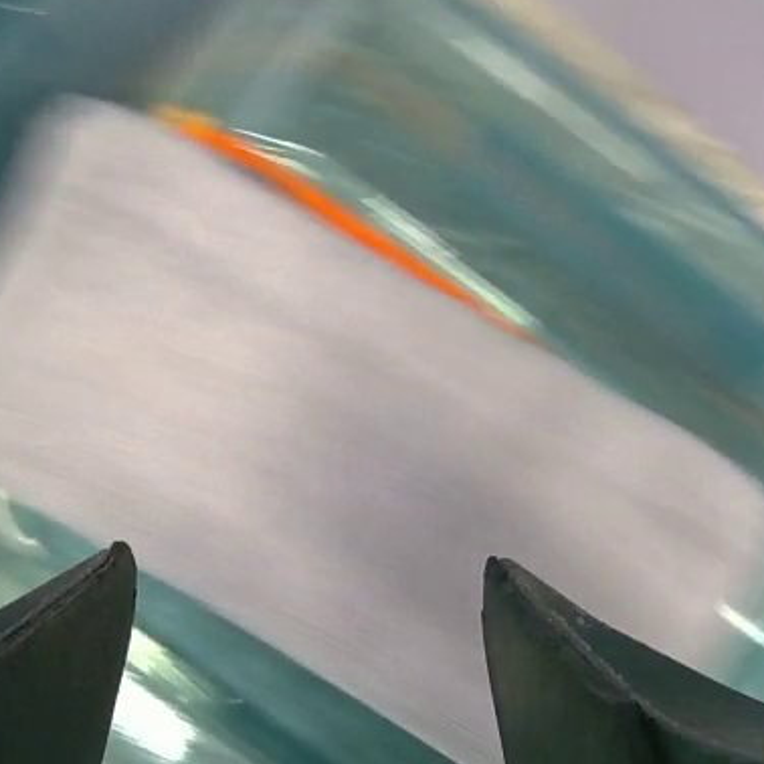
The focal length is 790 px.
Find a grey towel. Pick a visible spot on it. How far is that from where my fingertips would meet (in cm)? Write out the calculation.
Where the fingertips would meet: at (307, 572), depth ≈ 14.9 cm
Grey towel: at (172, 362), depth ≈ 24.2 cm
Ahead = object depth − fingertip depth = 24.2 − 14.9 = 9.3 cm
Right of the fingertips ≈ -4.5 cm
Down from the fingertips ≈ -5.3 cm
Straight-line distance = √(ahead² + right² + down²) = √(9.3² + (-4.5)² + (-5.3)²) = 11.6 cm
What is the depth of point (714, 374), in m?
0.290
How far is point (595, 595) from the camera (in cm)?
24.9
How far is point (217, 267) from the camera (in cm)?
24.2
